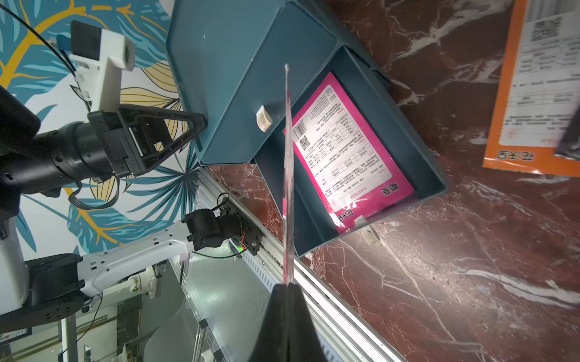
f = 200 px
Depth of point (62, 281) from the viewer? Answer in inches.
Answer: 14 inches.
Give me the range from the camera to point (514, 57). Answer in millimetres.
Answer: 211 millimetres.
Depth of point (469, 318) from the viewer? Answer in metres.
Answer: 0.25 metres.
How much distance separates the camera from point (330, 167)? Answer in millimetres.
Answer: 281 millimetres.
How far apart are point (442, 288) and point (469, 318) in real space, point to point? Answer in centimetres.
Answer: 4 centimetres.
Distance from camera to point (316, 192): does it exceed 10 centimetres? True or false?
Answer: True.
